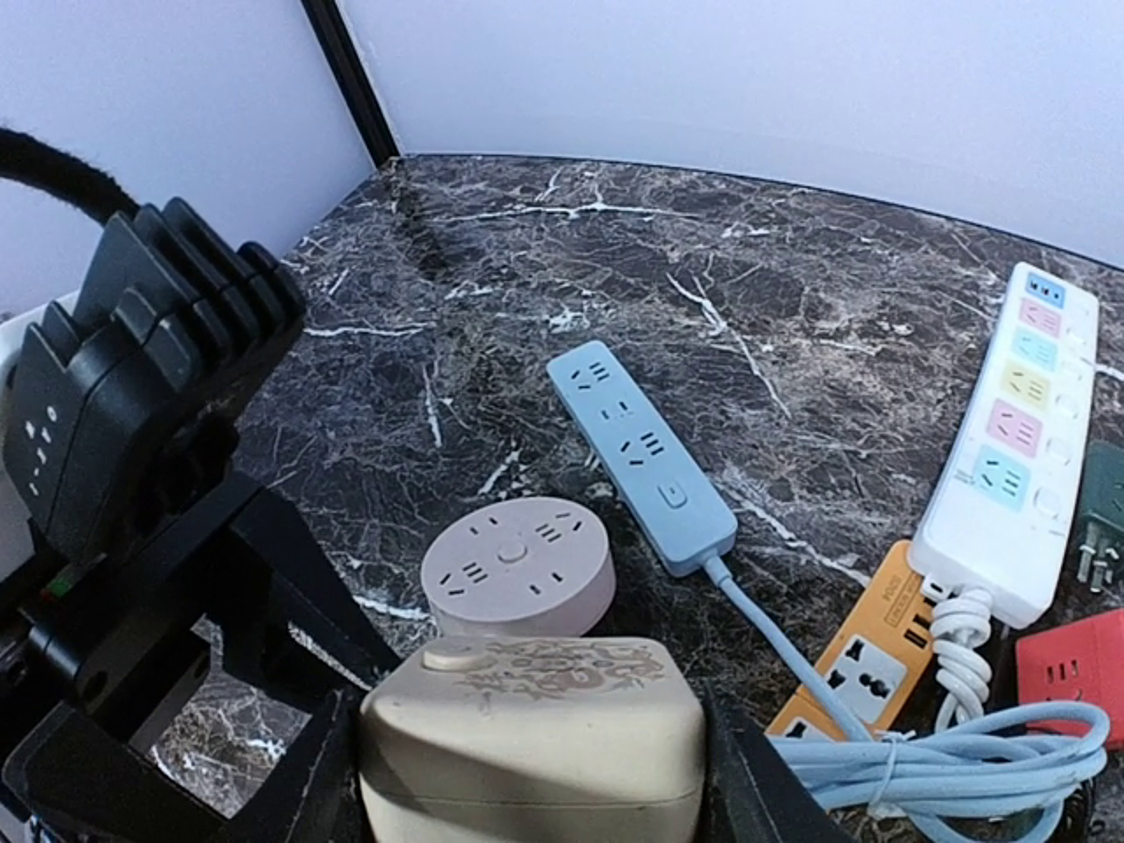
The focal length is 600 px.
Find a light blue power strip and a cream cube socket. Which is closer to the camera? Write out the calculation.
Light blue power strip: at (689, 522), depth ≈ 31.6 cm
Cream cube socket: at (497, 738), depth ≈ 7.9 cm
Comparison: 7.9 < 31.6
Closer: cream cube socket
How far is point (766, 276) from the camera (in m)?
0.453
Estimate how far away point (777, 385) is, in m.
0.388
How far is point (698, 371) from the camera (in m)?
0.410
